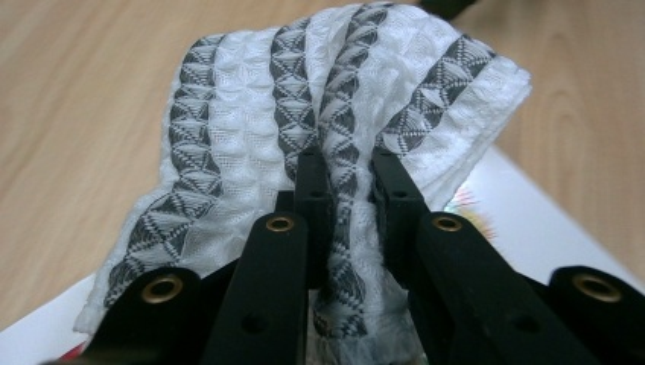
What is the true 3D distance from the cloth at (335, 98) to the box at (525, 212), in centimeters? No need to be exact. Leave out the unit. 9
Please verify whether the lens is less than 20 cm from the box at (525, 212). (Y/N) Y.
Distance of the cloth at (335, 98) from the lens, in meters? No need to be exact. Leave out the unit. 0.10
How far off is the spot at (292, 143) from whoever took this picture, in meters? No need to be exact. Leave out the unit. 0.12
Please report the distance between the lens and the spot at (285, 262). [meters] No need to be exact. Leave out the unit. 0.06
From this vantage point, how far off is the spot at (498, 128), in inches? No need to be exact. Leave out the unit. 4
